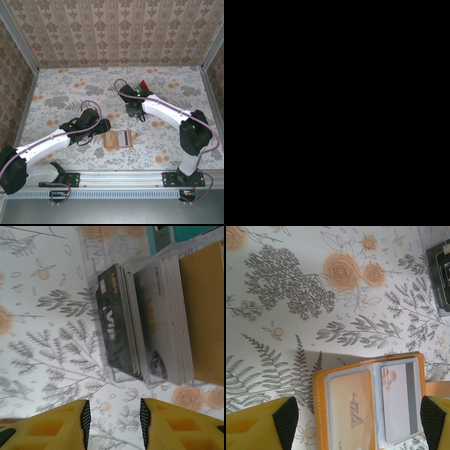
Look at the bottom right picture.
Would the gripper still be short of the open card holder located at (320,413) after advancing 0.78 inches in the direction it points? yes
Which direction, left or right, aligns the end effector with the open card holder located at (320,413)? left
